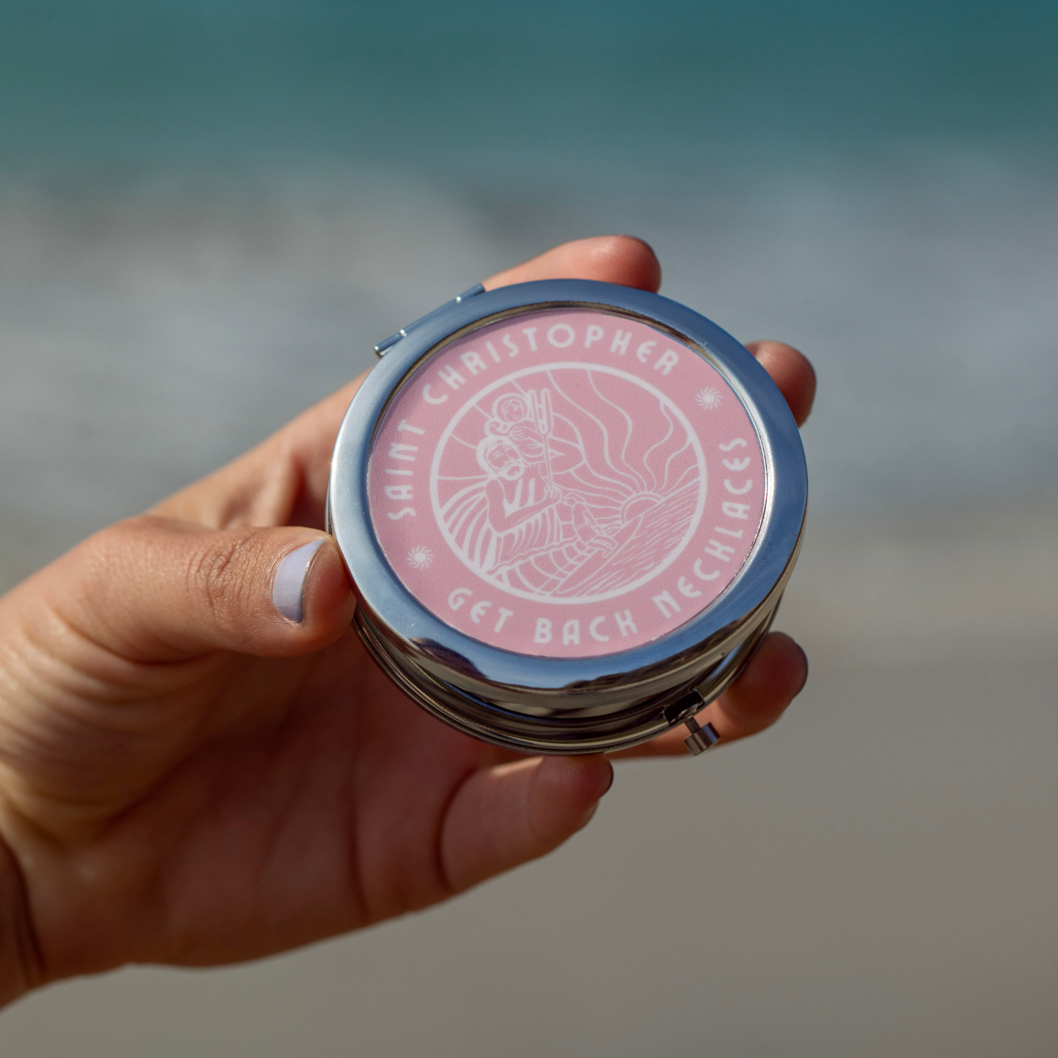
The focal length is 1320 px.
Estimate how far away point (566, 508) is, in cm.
18.6
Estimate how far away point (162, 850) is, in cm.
25.0
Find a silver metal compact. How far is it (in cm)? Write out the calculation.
Location: (565, 512)
Edges: (514, 288), (620, 745)
Apparent size = sqrt((620 - 514)^2 + (745 - 288)^2) = 469 px
Actual size: about 6.7 cm
Depth = focal length * actual size / apparent size = 1320 * 6.7 / 469 = 18.9 cm
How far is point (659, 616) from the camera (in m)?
0.181
